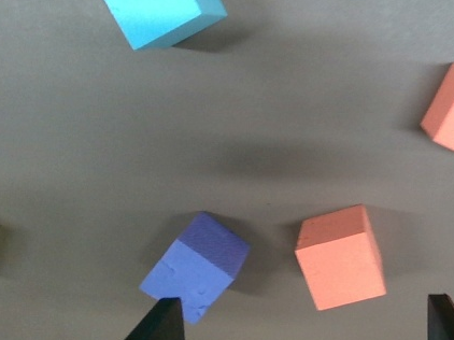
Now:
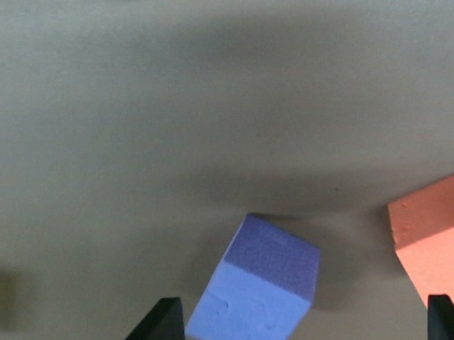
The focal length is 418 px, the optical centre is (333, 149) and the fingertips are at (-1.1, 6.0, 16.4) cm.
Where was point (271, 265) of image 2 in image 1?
[210, 249]
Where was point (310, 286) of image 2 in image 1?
[235, 268]
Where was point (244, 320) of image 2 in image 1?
[184, 284]
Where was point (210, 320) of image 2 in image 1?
[159, 280]
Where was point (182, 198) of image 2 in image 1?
[155, 191]
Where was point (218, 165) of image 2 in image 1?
[186, 172]
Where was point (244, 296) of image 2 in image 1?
[187, 267]
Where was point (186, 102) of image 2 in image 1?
[171, 124]
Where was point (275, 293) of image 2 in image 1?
[210, 269]
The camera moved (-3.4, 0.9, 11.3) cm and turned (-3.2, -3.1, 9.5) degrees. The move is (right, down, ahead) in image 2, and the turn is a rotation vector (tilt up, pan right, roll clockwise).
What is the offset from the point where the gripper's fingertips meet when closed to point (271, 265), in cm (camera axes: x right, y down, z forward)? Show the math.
Same point in image 1: (210, 249)
Lens distortion: small
Without the rotation = (210, 249) rotated by (3.2, 3.1, -9.5) degrees = (251, 240)
Parallax in y = 240 - 265 = -25 px
Pixels from centre = 240 - 149 = 91 px
Depth = (focal length * move down - pixels from centre * move ahead) / parallax = (418 * 0.9 - 91 * 11.3) / (-25) = (376.2 - 1028.3) / (-25) = -652.1 / (-25) = 26.1 cm
Right of the camera = (x - centre x) * depth / focal length = (271 - 333) * 26.1 / 418 = -3.9 cm
Down from the camera = (y - centre y) * depth / focal length = (265 - 149) * 26.1 / 418 = 7.2 cm
Offset = (right, down, depth) - fingertips = (-3.9, 7.2, 26.1) - (-1.1, 6.0, 16.4) = (-2.8, 1.2, 9.7) cm
Would the fingertips close on that exact spot? no
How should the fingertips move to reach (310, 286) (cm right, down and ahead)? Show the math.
Same point in image 1: (235, 268)
Lens distortion: small
Without the rotation = (235, 268) rotated by (3.2, 3.1, -9.5) degrees = (278, 254)
Parallax in x = 278 - 310 = -32 px
Pixels from centre = 278 - 333 = -55 px
Depth = (focal length * move right - pixels from centre * move ahead) / parallax = (418 * (-3.4) - (-55) * 11.3) / (-32) = (-1421.2 - (-621.5)) / (-32) = -799.7 / (-32) = 25.0 cm
Right of the camera = (x - centre x) * depth / focal length = (310 - 333) * 25.0 / 418 = -1.4 cm
Down from the camera = (y - centre y) * depth / focal length = (286 - 149) * 25.0 / 418 = 8.2 cm
Offset = (right, down, depth) - fingertips = (-1.4, 8.2, 25.0) - (-1.1, 6.0, 16.4) = (-0.3, 2.2, 8.6) cm
Would the fingertips close on that exact spot? no
